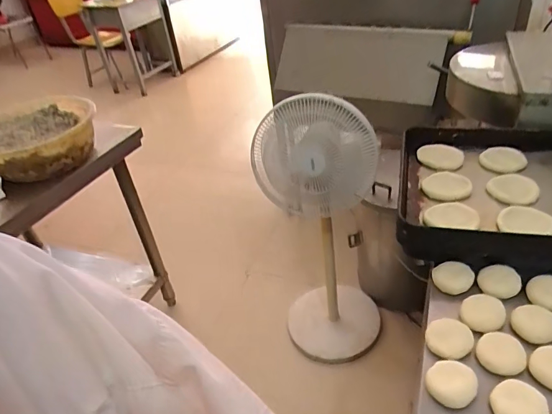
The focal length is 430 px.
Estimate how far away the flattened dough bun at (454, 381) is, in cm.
59.3
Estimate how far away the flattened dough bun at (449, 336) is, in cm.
65.3
